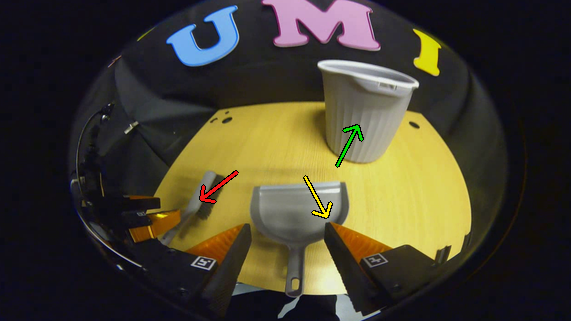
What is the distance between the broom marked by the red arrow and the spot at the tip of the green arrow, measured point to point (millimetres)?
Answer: 367 mm
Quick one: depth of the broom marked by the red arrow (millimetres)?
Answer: 272 mm
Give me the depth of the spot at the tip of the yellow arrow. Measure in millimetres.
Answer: 252 mm
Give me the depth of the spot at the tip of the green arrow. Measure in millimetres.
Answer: 252 mm
